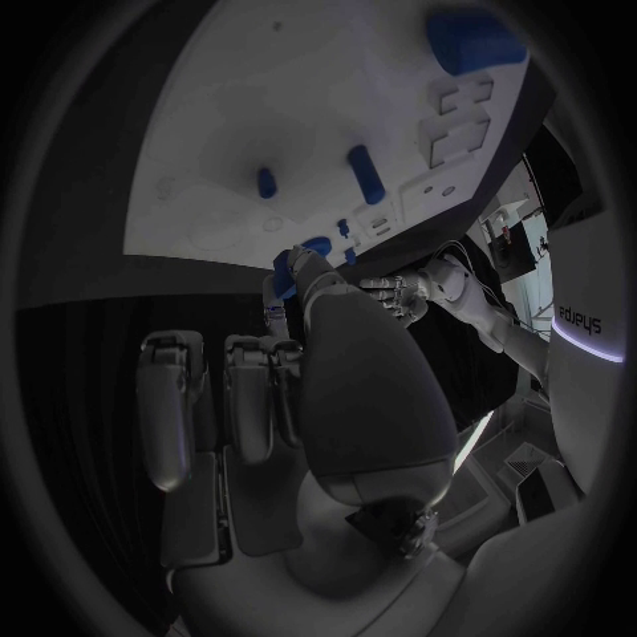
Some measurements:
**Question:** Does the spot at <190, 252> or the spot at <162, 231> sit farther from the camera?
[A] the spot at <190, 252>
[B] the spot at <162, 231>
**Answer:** A

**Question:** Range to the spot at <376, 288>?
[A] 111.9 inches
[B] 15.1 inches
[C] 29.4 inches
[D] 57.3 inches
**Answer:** B

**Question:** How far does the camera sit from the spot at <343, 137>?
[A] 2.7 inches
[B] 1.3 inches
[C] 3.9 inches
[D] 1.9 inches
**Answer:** C

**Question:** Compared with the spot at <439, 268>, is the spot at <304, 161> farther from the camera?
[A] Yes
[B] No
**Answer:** B

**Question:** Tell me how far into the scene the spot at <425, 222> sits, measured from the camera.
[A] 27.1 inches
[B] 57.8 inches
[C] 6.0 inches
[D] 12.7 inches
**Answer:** D

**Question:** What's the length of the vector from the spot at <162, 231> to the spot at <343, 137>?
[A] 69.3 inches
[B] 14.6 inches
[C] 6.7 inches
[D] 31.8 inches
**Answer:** C

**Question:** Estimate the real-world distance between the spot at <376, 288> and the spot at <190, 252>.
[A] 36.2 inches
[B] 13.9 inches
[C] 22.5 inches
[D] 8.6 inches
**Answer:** B

